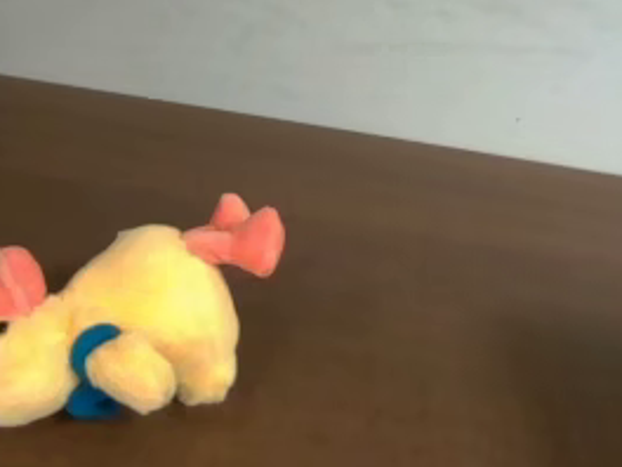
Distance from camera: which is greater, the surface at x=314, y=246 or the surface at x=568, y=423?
the surface at x=314, y=246
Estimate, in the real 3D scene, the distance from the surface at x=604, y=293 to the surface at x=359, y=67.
0.249 metres
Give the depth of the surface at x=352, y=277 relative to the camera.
0.441 metres
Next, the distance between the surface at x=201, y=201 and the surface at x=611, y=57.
0.327 metres
